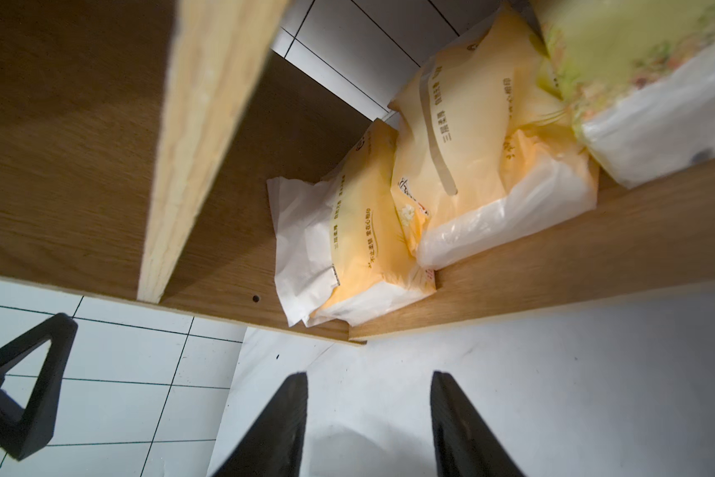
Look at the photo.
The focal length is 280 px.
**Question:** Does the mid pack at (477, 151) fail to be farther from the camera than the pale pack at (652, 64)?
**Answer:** no

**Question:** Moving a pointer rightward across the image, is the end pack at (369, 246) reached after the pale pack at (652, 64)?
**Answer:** no

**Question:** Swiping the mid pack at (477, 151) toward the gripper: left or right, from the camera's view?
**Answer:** left

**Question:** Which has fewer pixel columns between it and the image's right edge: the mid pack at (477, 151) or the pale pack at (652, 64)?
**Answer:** the pale pack

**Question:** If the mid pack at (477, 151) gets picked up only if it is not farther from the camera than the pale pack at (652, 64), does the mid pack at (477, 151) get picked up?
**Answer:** no

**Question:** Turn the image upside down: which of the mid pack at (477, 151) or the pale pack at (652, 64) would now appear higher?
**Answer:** the mid pack

